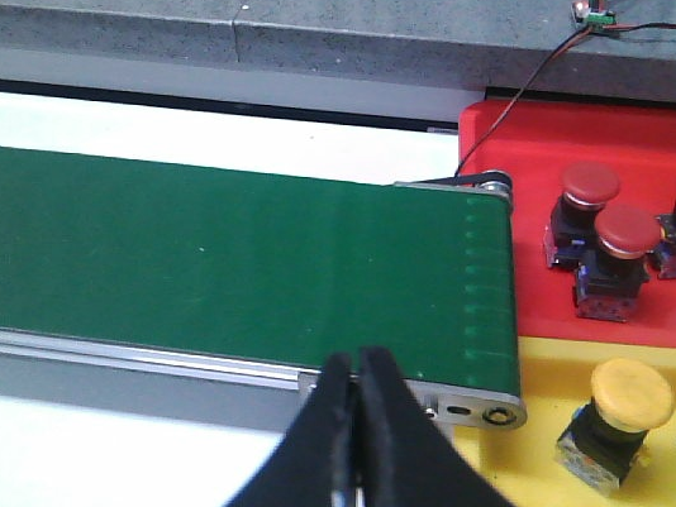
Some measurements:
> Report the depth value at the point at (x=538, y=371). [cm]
Close to 37.2 cm.
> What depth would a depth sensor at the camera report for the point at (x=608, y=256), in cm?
Approximately 38.5 cm.
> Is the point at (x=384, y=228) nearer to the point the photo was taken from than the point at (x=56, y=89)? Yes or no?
yes
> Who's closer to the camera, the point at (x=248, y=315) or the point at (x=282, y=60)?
The nearer one is the point at (x=248, y=315).
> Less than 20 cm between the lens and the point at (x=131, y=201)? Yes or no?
no
